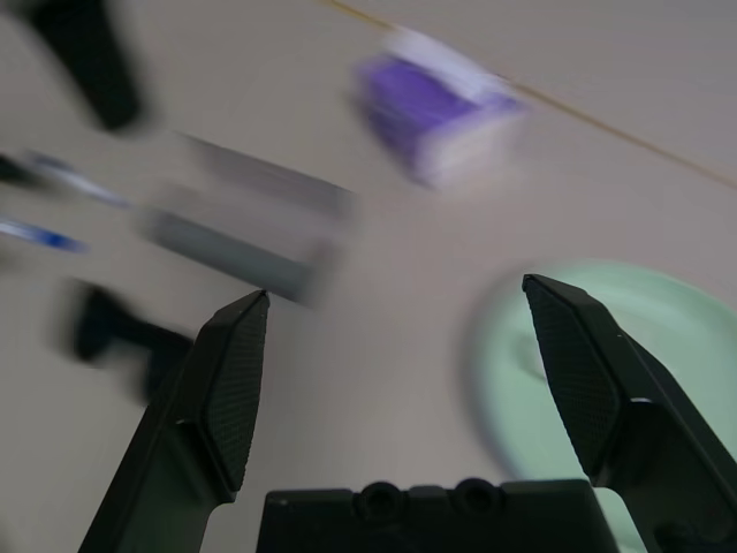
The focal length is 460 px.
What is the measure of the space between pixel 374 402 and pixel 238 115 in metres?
0.324

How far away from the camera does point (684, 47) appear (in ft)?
1.872

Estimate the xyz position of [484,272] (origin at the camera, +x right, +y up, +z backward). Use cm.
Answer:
(9.8, 0.4, -36.4)

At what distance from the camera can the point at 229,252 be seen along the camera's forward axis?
0.338 m

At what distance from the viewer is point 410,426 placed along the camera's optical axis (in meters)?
0.294

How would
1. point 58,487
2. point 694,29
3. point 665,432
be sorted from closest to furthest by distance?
point 665,432 → point 58,487 → point 694,29

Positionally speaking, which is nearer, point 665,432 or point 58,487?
point 665,432

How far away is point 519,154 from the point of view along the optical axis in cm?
44.1

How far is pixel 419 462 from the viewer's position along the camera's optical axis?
0.924 feet

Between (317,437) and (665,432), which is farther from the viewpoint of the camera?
(317,437)

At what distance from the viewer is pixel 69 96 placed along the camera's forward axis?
0.471 metres

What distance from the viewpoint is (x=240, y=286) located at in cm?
34.9

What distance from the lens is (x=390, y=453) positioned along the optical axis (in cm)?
28.4

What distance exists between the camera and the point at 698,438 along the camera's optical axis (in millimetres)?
67

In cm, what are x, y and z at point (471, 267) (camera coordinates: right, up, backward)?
(8.8, 0.7, -36.5)

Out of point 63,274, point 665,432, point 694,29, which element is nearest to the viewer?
point 665,432

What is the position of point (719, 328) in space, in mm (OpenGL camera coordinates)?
(246, -36, -309)

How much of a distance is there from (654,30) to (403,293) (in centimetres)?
55.0

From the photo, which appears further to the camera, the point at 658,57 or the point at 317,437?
the point at 658,57

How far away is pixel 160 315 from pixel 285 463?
0.472ft

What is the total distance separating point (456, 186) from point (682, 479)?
0.367 m

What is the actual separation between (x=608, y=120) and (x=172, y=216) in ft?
1.471

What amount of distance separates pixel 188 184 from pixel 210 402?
0.358 meters
